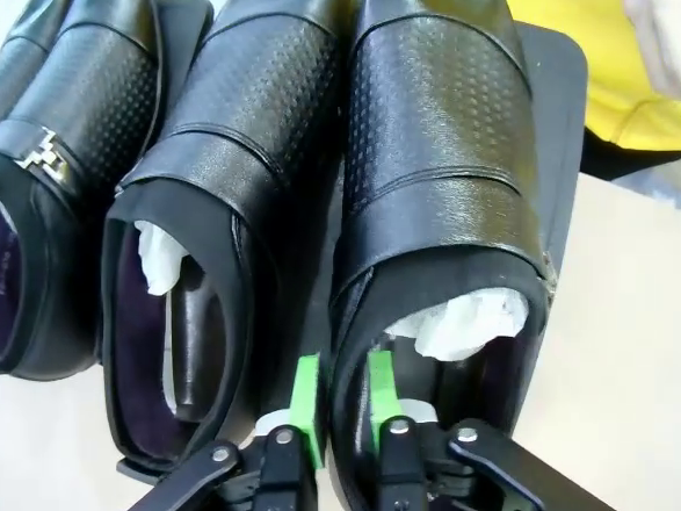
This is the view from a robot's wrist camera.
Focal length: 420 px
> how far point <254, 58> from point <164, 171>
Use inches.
2.6
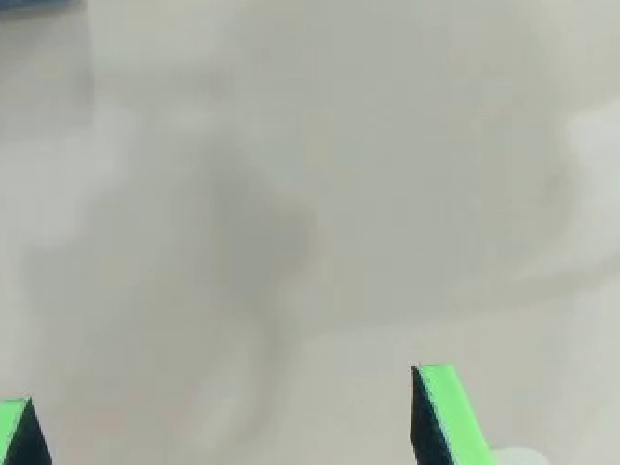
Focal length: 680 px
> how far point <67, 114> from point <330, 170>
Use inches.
6.2
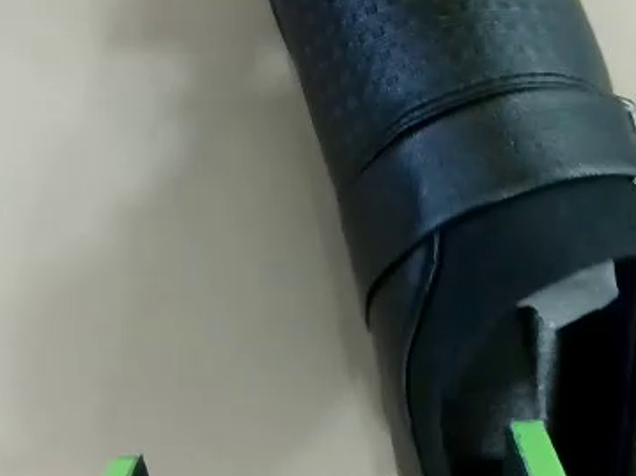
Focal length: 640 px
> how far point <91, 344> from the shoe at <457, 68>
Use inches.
5.7
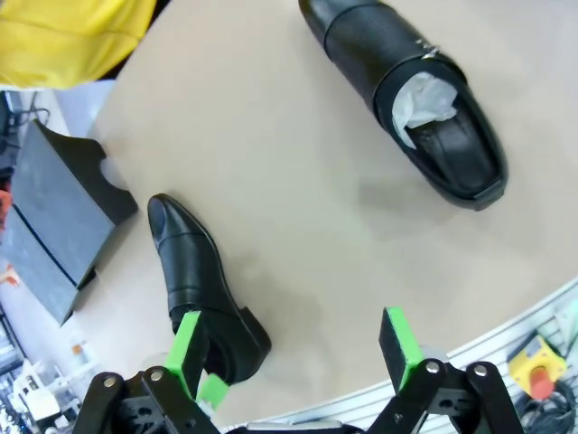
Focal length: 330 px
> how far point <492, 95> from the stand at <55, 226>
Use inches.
26.1
